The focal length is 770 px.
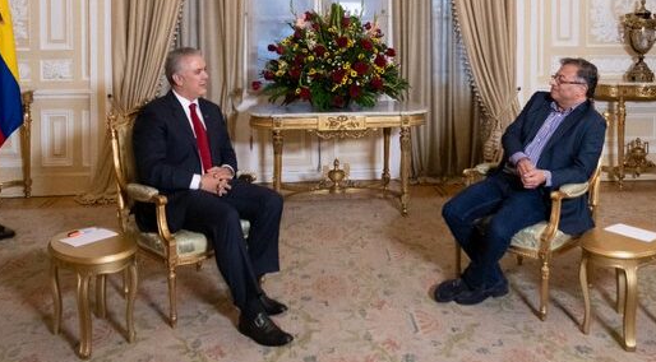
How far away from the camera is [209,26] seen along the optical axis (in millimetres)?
6389

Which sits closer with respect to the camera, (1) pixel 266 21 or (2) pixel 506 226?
(2) pixel 506 226

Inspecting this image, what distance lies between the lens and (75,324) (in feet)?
11.3

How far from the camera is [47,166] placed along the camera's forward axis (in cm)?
647

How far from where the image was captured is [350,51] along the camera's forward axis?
5.57 meters

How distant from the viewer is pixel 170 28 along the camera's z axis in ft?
20.4

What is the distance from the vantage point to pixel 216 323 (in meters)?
3.47

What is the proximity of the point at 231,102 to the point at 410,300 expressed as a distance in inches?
127

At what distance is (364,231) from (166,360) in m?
2.28

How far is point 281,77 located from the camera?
223 inches

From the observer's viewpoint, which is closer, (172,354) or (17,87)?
(172,354)

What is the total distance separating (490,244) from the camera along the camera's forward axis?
3471mm

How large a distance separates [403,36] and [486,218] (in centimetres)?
318

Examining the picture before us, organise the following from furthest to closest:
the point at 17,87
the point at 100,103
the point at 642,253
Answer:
the point at 100,103, the point at 17,87, the point at 642,253

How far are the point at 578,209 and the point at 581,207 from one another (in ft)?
0.09

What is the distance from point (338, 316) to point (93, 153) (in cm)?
365

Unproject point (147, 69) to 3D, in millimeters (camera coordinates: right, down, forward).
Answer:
(-1458, -902, 6257)

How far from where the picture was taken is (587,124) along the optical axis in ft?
11.6

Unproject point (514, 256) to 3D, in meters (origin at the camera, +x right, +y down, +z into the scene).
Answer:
(1.08, 0.44, 4.42)

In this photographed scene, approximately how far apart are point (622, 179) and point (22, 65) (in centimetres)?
509

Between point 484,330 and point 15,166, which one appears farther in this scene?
point 15,166

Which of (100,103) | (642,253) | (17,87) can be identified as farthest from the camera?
(100,103)

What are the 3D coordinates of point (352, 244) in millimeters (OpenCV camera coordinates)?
(156, 396, 4809)
